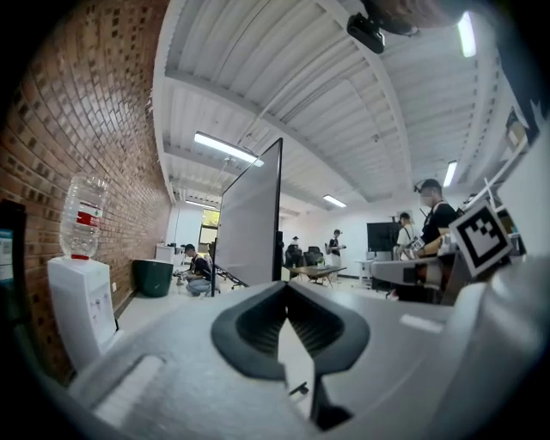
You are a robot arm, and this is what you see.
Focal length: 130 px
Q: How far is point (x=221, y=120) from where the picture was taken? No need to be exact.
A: Approximately 5 ft
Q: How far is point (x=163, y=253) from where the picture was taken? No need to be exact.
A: Approximately 8 ft
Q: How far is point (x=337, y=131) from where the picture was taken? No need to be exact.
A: Approximately 5 ft
